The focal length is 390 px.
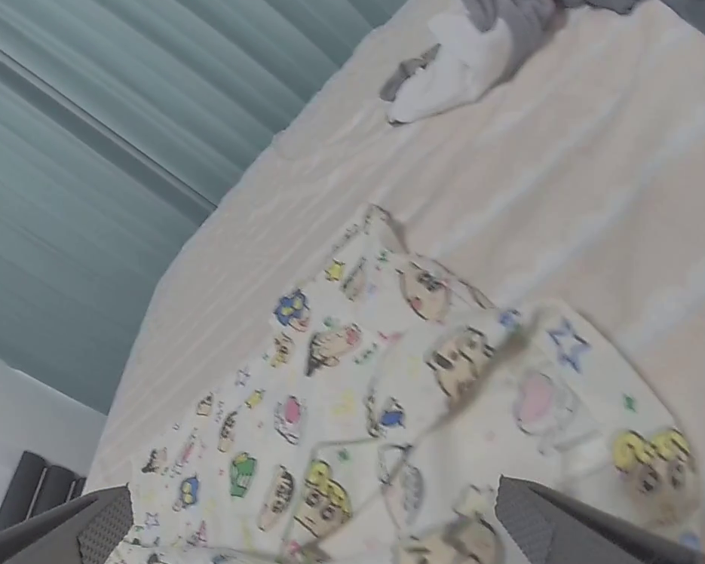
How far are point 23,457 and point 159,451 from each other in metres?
2.030

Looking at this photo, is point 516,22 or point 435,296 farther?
point 516,22

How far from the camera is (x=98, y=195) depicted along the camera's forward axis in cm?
146.2

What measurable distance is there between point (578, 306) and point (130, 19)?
1.644 m

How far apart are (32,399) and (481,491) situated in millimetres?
2667

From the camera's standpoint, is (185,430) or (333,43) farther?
(333,43)

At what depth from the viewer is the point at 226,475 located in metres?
0.348

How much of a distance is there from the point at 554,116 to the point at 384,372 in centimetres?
24.8

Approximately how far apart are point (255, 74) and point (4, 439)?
91.52 inches

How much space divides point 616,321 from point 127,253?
1879 millimetres

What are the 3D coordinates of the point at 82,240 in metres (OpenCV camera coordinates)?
(-1.247, -0.204, 1.552)

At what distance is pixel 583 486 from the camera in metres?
0.140

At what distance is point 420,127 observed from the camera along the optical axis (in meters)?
0.462

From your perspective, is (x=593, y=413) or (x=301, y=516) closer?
(x=593, y=413)

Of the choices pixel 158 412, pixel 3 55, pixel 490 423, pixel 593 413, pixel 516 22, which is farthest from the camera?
pixel 3 55

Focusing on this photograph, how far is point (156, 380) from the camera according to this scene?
0.712 m

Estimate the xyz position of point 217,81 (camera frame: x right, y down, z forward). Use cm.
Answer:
(-49.4, -76.5, 133.1)

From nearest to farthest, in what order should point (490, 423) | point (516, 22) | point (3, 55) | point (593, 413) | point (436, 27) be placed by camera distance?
point (593, 413) → point (490, 423) → point (516, 22) → point (436, 27) → point (3, 55)

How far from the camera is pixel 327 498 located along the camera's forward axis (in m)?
0.226

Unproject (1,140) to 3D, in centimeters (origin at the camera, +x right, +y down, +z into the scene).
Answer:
(-146.9, -62.9, 121.2)

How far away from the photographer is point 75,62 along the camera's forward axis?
1160mm

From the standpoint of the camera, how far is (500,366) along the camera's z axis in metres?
0.211

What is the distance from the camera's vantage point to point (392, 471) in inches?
8.56
